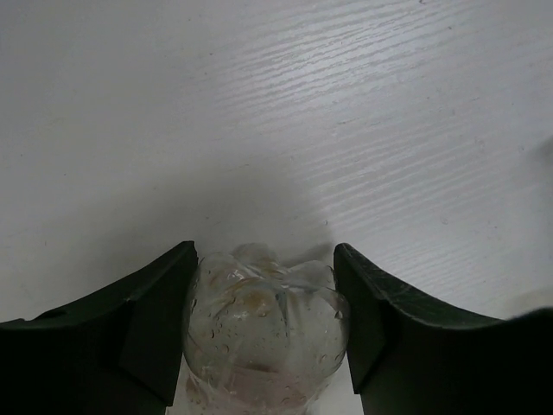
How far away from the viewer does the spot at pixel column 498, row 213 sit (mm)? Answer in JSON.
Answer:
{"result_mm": 159}
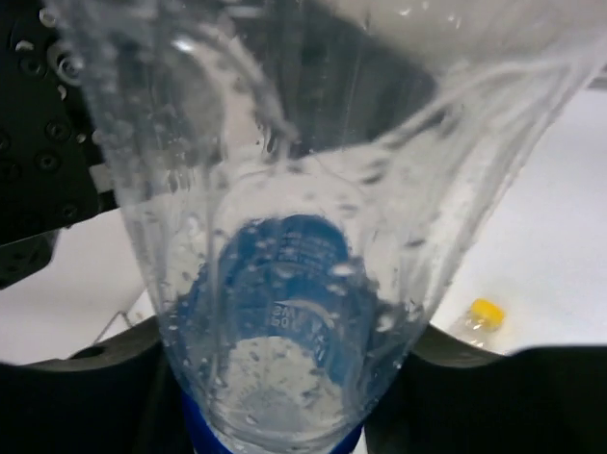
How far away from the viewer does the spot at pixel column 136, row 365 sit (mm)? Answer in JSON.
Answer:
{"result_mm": 66}
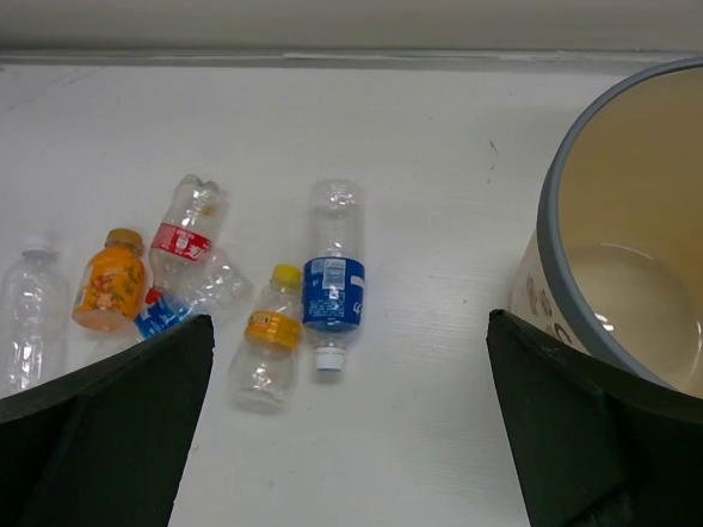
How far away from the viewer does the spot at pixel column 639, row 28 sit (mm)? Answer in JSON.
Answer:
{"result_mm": 586}
